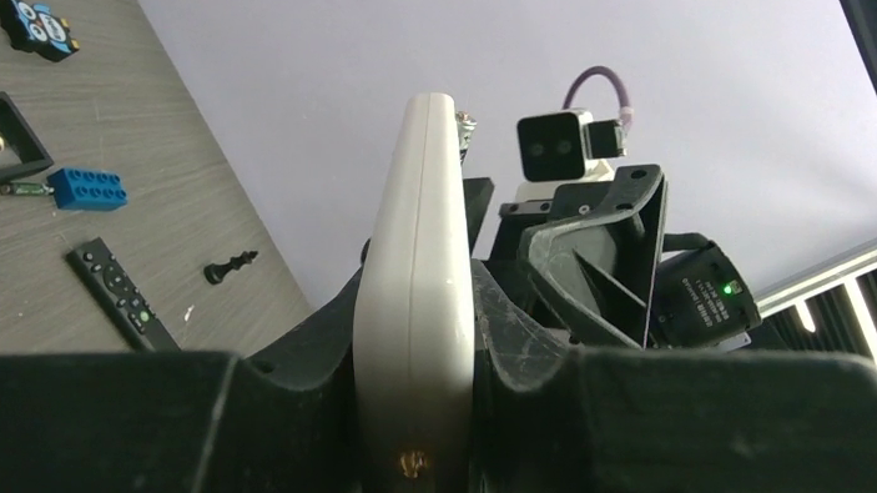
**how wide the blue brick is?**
3.6 centimeters

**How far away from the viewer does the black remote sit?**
45.2 centimeters

